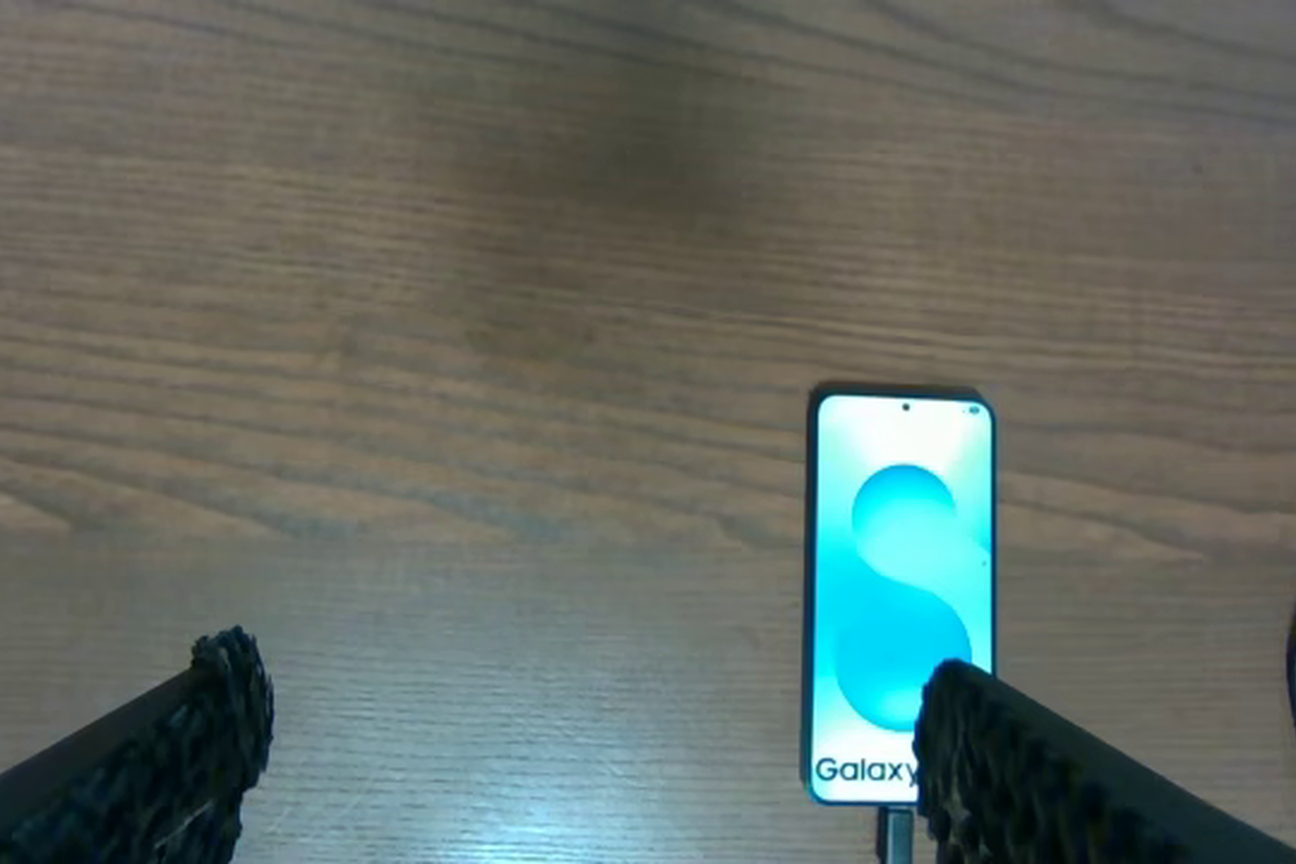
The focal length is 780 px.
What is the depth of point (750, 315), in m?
0.31
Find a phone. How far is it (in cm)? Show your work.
Pixel: (901, 440)
Endpoints: (896, 803), (905, 388)
Size in pixels = √((905 - 896)² + (803 - 388)²) = 415 px
Physical size ≈ 15.9 cm
Depth = focal length × physical size / size in pixels = 780 × 15.9 / 415 = 29.9 cm
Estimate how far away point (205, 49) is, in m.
0.30
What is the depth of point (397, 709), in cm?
28.6
